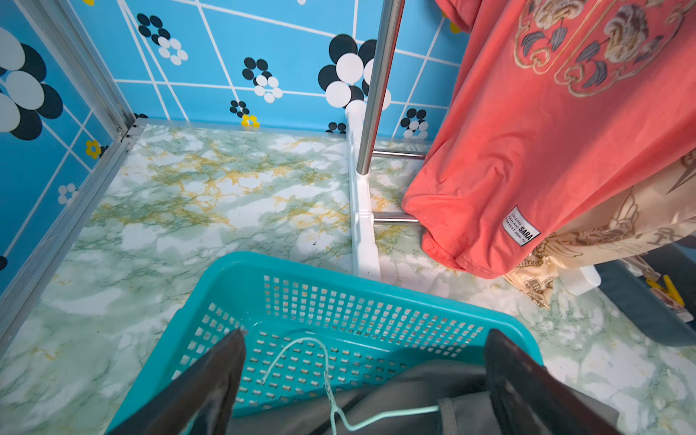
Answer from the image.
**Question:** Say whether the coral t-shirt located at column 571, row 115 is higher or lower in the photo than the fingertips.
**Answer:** In the photo, the coral t-shirt located at column 571, row 115 appears higher than the fingertips.

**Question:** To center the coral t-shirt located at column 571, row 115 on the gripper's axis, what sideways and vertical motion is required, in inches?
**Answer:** It's 10.3 in to the right and 1.7 in up in the gripper's frame.

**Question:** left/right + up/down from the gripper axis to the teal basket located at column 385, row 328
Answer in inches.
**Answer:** The alignment correction needed for the teal basket located at column 385, row 328 in the end effector's frame is 1.3 in to the right and 6.9 in down.

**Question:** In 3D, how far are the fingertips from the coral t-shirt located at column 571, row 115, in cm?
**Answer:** It measures 36.4 cm.

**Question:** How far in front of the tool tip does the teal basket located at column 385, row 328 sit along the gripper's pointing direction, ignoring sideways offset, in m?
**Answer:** The teal basket located at column 385, row 328: 0.140 m.

